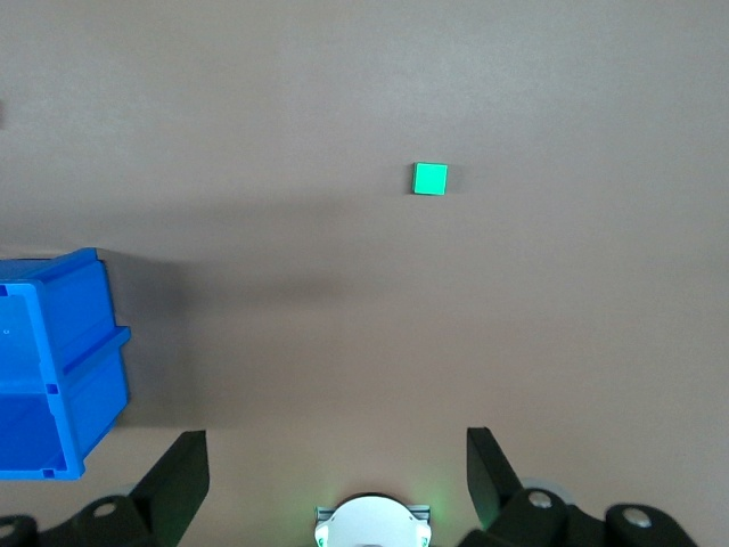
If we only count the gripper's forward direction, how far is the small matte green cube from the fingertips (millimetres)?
375

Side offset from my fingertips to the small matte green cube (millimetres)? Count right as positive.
90

